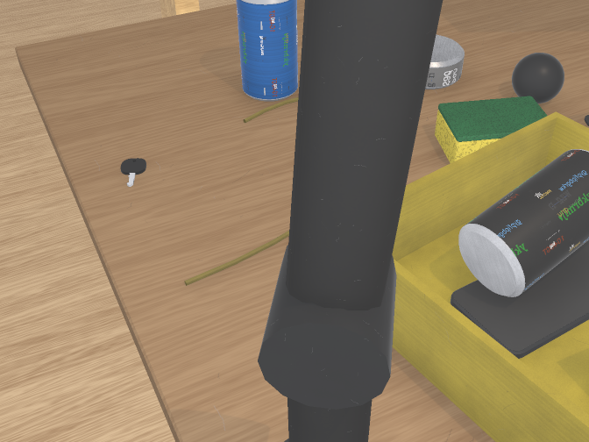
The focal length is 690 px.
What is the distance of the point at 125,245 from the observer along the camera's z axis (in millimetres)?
611

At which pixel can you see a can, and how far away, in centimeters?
(542,222), 50.3 centimeters

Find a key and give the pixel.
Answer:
[133,168]

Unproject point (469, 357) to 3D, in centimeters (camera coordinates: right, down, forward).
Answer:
(11.2, 8.7, 44.0)

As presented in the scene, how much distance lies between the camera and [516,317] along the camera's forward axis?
522 mm

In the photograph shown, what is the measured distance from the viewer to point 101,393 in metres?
1.41

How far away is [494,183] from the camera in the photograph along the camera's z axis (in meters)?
0.62

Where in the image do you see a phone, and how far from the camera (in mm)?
(552, 299), 536 mm

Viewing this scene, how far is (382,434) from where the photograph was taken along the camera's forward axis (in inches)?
18.07

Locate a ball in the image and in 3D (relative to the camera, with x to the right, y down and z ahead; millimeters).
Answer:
(538, 77), at (266, -156, 750)

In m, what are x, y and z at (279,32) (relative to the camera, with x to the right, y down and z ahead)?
(-0.016, -0.203, 0.747)

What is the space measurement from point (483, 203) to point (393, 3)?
452 millimetres

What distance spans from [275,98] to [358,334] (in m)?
0.56

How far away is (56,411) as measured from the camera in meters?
1.37

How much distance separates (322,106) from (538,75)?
59.8 centimetres

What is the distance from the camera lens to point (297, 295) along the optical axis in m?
0.28

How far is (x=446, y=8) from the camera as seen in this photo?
1.00 meters
